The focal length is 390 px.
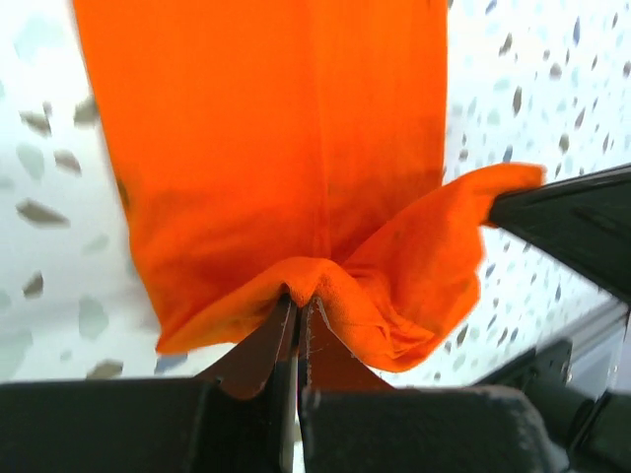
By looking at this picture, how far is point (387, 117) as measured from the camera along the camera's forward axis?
0.242 meters

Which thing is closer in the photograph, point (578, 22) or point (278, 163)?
point (278, 163)

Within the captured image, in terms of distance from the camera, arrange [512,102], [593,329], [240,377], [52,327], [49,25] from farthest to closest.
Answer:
[593,329] → [512,102] → [52,327] → [49,25] → [240,377]

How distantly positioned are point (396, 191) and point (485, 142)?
0.353ft

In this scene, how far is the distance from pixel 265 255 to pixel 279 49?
0.353 ft

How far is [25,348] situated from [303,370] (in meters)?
0.154

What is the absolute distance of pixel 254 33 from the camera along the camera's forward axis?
0.611ft

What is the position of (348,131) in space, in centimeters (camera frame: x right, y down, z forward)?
(1.6, -6.4, 22.8)

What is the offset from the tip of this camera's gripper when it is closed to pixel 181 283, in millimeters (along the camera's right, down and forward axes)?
(-61, -3, 42)

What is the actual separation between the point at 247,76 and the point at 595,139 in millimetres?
405

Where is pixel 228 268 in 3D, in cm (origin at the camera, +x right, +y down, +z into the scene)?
(-4.9, 1.5, 20.2)

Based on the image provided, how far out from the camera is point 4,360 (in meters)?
0.162

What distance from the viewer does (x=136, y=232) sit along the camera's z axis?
17.8cm

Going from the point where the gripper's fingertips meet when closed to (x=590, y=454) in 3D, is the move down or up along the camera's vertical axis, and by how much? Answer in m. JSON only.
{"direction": "down", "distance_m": 0.167}

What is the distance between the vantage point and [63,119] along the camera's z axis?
0.156m

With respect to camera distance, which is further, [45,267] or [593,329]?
[593,329]

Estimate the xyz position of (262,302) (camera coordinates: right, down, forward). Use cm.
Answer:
(-2.2, 2.4, 14.5)

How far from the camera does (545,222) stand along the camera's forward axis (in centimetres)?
17.2

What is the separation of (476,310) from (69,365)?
0.318 meters

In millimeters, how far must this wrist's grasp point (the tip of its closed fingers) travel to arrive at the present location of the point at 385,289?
46

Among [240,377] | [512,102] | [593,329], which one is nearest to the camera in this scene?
[240,377]

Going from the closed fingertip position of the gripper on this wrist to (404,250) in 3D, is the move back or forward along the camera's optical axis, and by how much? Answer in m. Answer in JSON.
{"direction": "forward", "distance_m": 0.036}

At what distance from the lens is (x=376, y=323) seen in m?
0.157

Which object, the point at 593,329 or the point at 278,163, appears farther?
the point at 593,329

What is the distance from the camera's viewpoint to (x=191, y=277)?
0.630 ft

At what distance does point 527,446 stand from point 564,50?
0.418 metres

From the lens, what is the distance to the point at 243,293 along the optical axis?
0.504 ft
